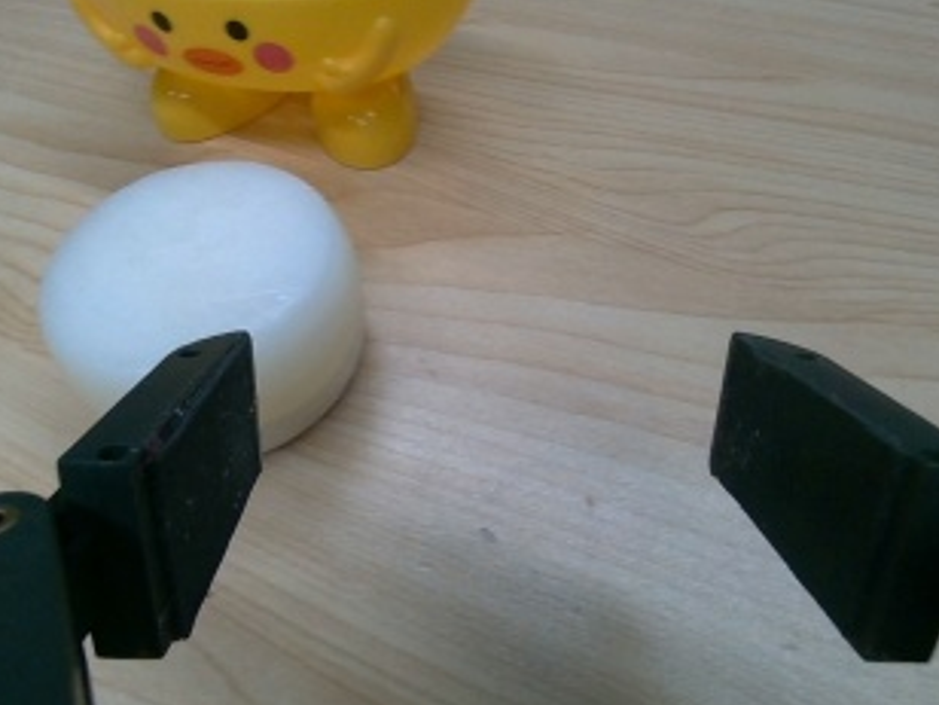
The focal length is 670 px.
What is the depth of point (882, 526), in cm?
6.5
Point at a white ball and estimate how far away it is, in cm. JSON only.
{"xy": [205, 254], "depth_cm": 13.1}
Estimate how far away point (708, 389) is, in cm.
15.3
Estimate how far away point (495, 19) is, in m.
0.246
